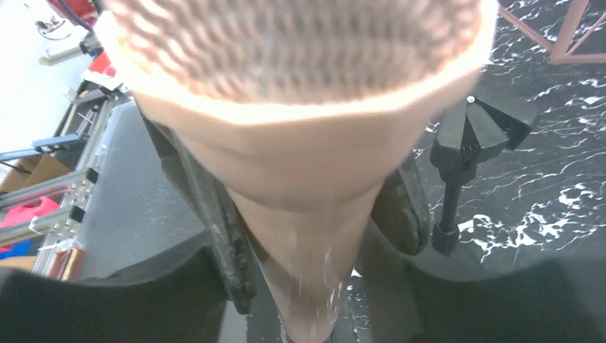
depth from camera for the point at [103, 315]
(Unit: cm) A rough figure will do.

about 5 cm

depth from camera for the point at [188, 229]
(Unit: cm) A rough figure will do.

about 57 cm

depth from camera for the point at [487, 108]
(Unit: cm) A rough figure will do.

about 16 cm

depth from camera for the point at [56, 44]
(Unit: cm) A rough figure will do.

about 116 cm

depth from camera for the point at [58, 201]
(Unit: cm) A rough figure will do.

about 73 cm

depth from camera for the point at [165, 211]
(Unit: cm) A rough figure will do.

about 61 cm

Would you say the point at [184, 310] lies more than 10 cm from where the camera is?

no

